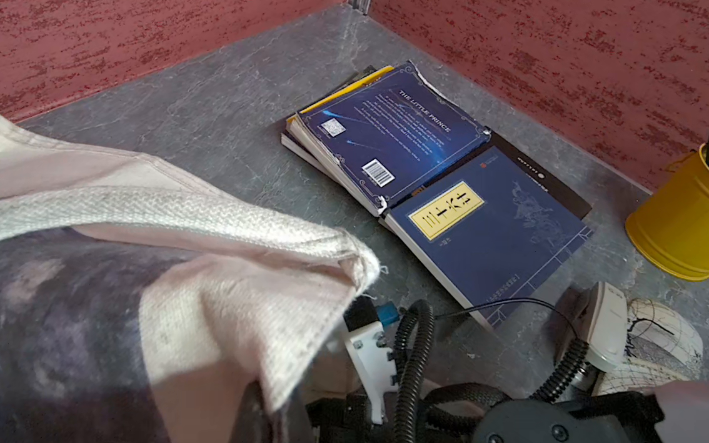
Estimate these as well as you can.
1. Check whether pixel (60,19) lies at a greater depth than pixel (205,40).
no
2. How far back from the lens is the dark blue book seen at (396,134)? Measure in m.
0.516 m
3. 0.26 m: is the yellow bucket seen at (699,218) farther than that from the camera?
yes
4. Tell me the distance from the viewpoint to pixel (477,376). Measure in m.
0.434 m
